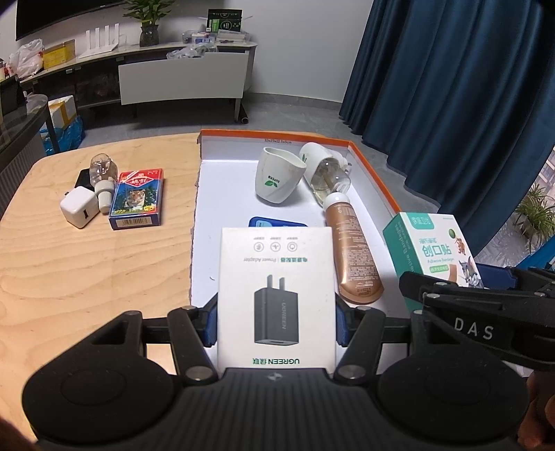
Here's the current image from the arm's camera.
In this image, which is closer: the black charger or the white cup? the black charger
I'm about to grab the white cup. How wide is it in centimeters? 4.9 centimeters
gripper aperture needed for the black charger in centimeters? 2.0 centimeters
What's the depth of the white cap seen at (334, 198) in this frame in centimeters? 28.7 centimeters
